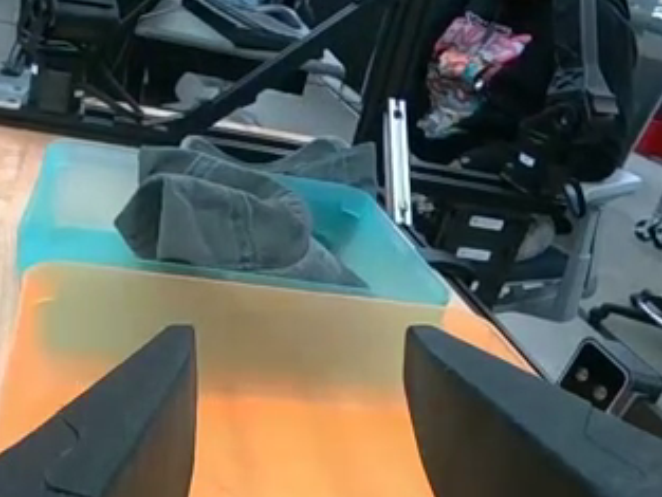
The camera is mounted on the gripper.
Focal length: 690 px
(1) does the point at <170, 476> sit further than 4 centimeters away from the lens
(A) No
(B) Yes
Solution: (B)
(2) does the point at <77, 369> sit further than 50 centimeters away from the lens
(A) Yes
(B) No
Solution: (B)
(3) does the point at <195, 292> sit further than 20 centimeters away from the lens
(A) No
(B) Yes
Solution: (B)
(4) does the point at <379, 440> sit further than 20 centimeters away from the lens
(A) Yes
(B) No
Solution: (A)
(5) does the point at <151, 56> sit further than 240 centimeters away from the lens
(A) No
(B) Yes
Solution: (A)
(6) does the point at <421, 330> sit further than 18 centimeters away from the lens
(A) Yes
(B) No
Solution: (B)
